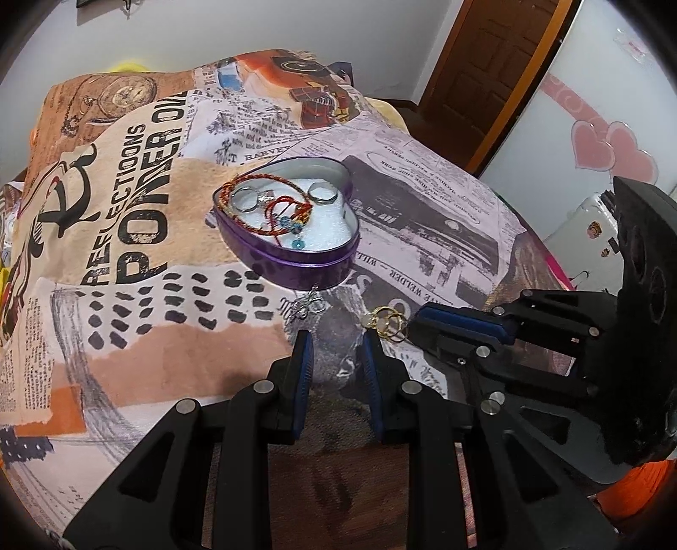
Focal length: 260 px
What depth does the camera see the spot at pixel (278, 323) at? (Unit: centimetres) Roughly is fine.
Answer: 14
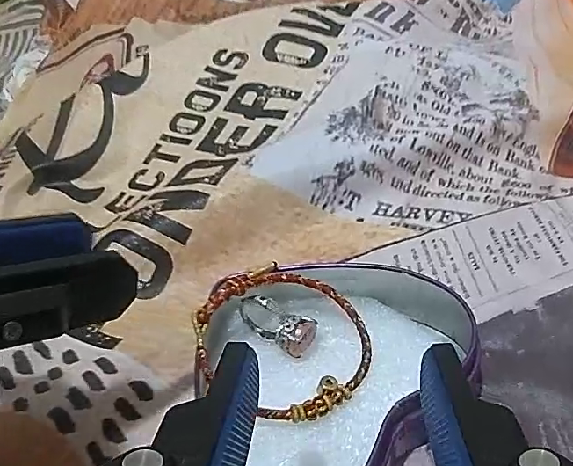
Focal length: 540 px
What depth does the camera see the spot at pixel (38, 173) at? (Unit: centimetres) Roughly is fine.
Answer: 29
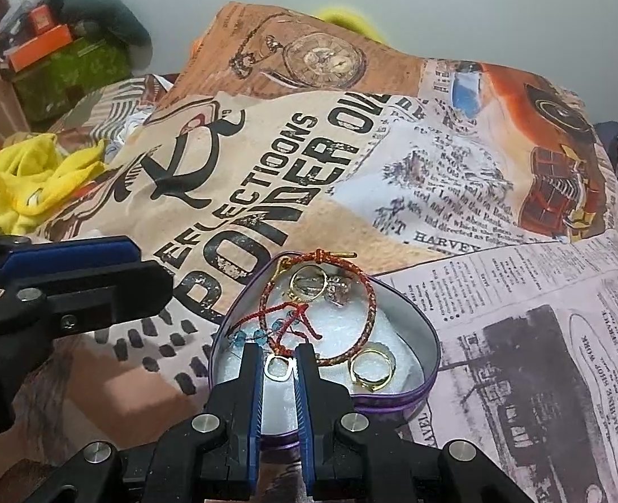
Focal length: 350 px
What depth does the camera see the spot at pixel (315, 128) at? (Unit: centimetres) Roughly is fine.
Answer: 30
